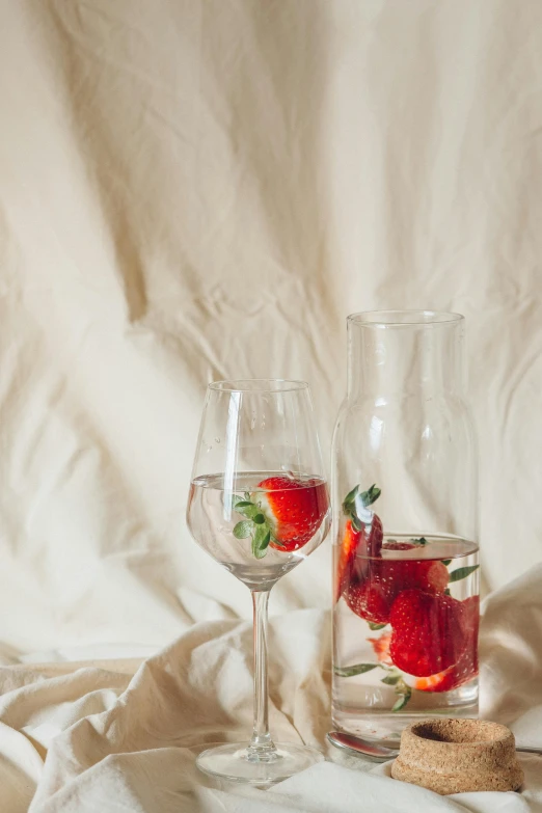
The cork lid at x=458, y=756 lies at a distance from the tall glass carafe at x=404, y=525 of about 17.9 cm.
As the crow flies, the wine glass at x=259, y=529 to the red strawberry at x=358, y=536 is 10.3 cm.
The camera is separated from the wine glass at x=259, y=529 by 100.3 cm.
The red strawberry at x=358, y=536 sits 108.5 cm from the camera.
